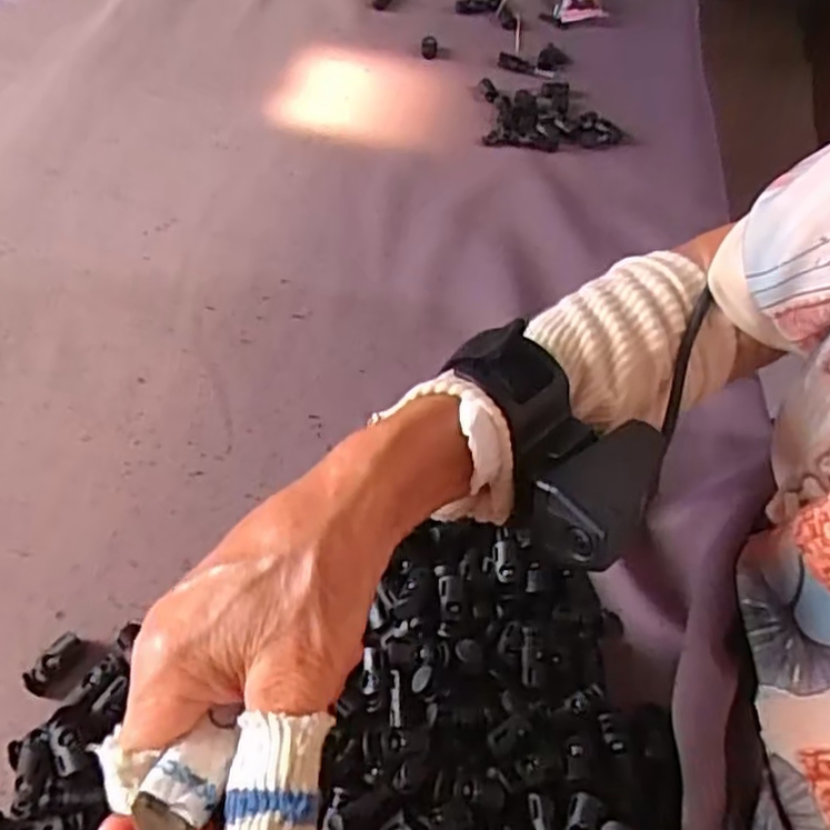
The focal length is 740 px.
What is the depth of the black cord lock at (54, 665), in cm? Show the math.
Edge pixels: (78, 636), (31, 694)
True span ≈ 3.4 cm
Span in the image = √((78 − 31)² + (694 − 636)²) = 75 px
Depth = focal length × true span ÷ span in the image = 740 × 3.4 ÷ 75 = 33.5 cm
